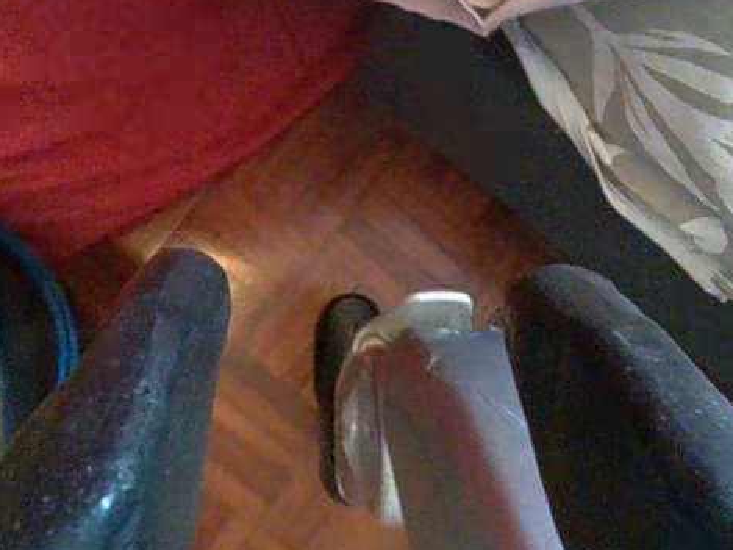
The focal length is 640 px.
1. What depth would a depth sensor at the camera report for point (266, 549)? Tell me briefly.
The camera sees point (266, 549) at a depth of 61.5 centimeters.
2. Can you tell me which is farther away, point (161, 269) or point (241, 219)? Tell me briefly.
Between point (161, 269) and point (241, 219), the more distant from the lens is point (241, 219).
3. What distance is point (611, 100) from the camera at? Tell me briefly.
The depth of point (611, 100) is 35.1 centimeters.
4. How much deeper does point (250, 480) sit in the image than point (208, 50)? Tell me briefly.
Point (250, 480) is farther from the camera than point (208, 50) by 23.7 centimeters.
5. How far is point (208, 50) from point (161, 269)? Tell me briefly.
Point (161, 269) lies at a distance from point (208, 50) of about 32.9 centimeters.
